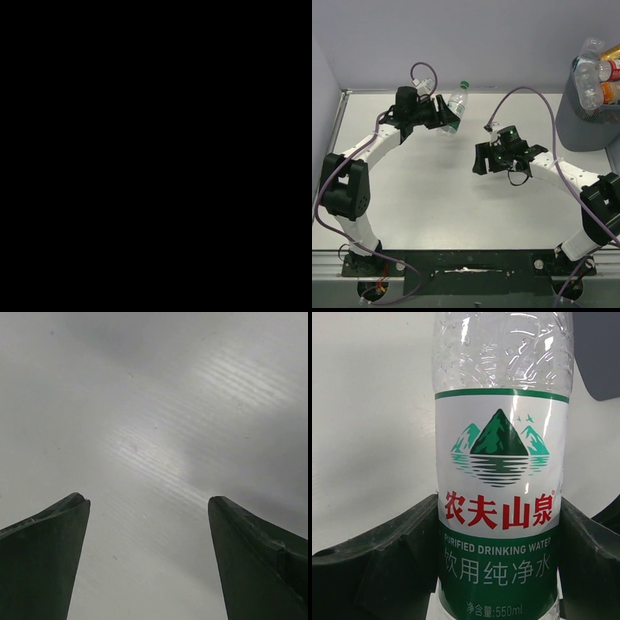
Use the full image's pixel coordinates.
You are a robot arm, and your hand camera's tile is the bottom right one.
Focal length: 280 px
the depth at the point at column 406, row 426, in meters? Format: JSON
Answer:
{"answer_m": 0.316}
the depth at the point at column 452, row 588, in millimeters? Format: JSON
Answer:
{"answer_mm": 114}
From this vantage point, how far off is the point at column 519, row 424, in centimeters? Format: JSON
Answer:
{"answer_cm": 9.7}
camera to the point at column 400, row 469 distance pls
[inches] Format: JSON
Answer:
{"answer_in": 12.1}
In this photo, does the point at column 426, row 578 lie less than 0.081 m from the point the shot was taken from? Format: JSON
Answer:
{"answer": false}
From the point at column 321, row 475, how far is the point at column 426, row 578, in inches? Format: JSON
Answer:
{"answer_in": 7.8}
